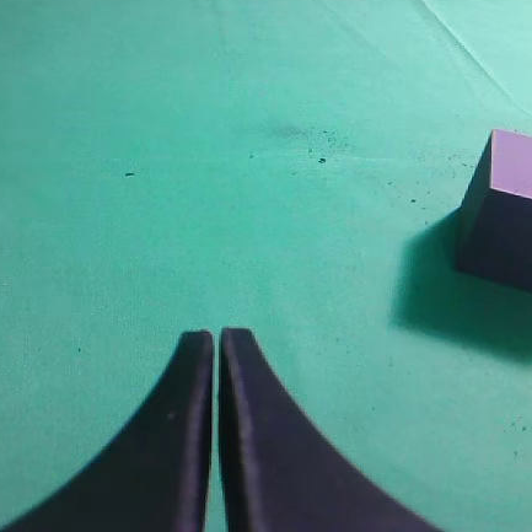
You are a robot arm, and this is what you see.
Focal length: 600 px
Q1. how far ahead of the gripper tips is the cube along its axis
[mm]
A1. ~181 mm

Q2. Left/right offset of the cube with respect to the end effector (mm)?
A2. right 156 mm

